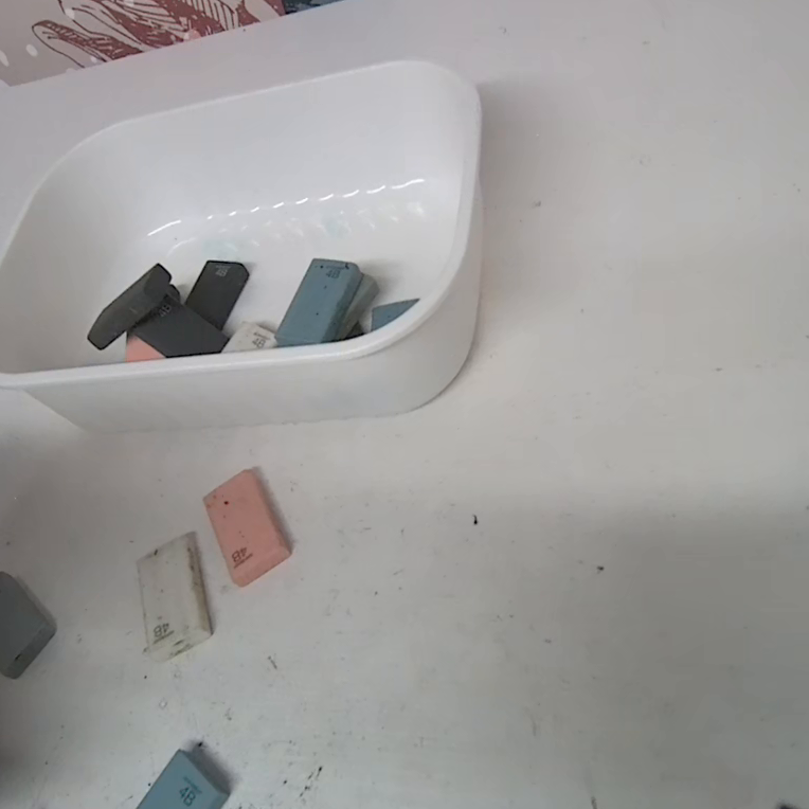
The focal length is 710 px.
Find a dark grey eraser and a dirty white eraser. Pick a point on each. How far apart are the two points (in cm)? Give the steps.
Dark grey eraser: pixel (5, 616), depth ~ 32.3 cm
Dirty white eraser: pixel (167, 572), depth ~ 30.9 cm
Difference across the image ~ 8.1 cm
Depth difference = 32.3 - 30.9 = 1.4 cm
Total distance = sqrt(difference across the image**2 + depth difference**2) = sqrt(8.1**2 + 1.4**2) = 8.2 cm
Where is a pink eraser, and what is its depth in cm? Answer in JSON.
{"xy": [252, 541], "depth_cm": 30.3}
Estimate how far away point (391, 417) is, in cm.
32.4
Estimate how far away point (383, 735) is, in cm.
25.9
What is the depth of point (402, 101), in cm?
35.0
